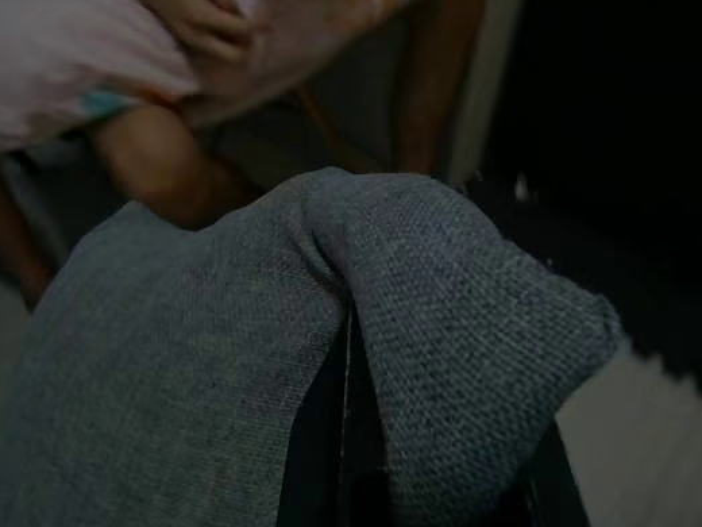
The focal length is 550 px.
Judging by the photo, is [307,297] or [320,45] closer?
[307,297]

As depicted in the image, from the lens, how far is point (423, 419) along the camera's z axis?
63mm

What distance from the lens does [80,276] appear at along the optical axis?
0.568 ft

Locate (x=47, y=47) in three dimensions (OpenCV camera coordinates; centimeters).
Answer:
(-28.7, -20.4, 52.2)

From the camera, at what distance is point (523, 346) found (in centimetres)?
6.1

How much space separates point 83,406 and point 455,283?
9.6cm

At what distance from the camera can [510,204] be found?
1.087 metres

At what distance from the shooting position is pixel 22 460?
13.4cm

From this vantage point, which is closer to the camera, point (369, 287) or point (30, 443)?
point (369, 287)

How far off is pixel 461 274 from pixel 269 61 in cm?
60.5

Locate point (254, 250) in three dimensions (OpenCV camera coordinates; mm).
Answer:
(-21, -3, 122)

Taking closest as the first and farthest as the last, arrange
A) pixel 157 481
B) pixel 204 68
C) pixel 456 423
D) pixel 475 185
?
pixel 456 423 < pixel 157 481 < pixel 204 68 < pixel 475 185

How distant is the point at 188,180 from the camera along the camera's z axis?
594mm

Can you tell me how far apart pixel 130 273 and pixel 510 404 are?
12.0 cm

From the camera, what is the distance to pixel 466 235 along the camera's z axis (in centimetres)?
7.5

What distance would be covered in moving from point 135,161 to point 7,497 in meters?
0.472

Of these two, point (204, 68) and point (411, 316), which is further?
point (204, 68)

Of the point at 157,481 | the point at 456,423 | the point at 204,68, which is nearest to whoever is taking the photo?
the point at 456,423

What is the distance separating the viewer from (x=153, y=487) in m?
0.105

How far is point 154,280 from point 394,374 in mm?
91

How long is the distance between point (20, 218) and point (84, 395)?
34.94 inches

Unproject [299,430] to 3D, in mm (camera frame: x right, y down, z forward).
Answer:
(-7, 22, 73)

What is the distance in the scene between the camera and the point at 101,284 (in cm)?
15.6
